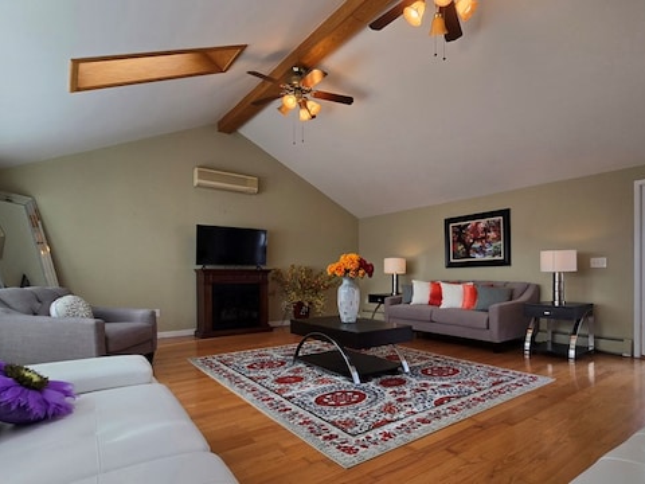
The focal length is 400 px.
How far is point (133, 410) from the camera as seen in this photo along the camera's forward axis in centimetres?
160

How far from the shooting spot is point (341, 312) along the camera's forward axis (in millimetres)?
3804

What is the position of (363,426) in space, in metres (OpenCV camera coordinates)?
(0.25, 1.11, 2.40)

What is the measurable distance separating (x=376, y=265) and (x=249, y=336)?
2781 mm

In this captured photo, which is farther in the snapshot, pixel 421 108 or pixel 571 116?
pixel 421 108

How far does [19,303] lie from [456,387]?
3.73 meters

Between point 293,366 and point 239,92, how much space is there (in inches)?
134

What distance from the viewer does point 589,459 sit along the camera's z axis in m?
1.90

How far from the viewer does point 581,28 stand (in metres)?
2.90

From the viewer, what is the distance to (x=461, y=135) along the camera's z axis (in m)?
4.63

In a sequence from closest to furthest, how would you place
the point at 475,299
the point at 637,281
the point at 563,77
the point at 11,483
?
1. the point at 11,483
2. the point at 563,77
3. the point at 637,281
4. the point at 475,299

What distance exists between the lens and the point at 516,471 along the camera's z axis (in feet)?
6.02

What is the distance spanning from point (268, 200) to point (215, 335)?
92.1 inches

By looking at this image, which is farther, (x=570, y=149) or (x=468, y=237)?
(x=468, y=237)

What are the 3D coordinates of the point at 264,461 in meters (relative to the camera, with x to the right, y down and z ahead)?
(-0.28, 1.10, 2.07)

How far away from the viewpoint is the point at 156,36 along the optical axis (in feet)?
10.2

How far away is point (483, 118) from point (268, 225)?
3907 mm

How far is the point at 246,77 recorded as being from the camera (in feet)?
15.4

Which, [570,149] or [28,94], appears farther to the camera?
[570,149]

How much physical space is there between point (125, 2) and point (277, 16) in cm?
124

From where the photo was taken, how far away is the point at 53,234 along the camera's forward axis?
5.36 meters

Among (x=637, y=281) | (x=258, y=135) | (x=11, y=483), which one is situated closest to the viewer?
(x=11, y=483)

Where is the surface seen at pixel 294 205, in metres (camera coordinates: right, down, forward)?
(-0.46, -0.65, 7.20)
